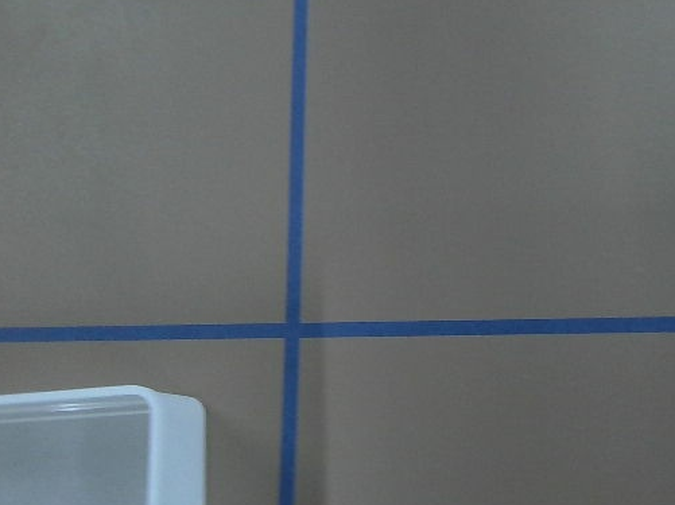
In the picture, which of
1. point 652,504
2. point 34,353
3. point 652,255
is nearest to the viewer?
point 652,504

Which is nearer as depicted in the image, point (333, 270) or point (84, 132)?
point (333, 270)

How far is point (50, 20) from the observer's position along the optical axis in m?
0.483

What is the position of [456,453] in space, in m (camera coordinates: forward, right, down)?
(0.395, 0.076, 0.129)

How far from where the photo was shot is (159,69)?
466 millimetres

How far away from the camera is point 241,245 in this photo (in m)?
0.435

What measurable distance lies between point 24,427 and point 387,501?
0.245m

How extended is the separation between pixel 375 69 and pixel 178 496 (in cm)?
30.6

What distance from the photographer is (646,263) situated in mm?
404

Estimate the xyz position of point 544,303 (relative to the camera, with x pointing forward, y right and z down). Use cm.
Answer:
(40.6, 13.7, 3.4)

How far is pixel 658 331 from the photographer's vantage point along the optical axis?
0.395 m

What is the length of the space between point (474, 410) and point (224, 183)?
0.753 ft

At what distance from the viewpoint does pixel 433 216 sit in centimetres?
42.5

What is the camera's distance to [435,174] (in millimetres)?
430

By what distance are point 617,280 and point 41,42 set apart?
0.446 m

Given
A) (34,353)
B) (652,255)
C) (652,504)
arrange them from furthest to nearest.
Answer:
1. (34,353)
2. (652,255)
3. (652,504)

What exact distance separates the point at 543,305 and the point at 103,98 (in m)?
0.343

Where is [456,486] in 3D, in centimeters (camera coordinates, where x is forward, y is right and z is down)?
(39.1, 7.5, 14.9)

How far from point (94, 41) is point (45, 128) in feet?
0.244

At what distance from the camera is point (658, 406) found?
1.267ft

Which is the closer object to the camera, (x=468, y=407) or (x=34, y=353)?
(x=468, y=407)

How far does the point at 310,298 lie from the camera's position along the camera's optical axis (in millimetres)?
424
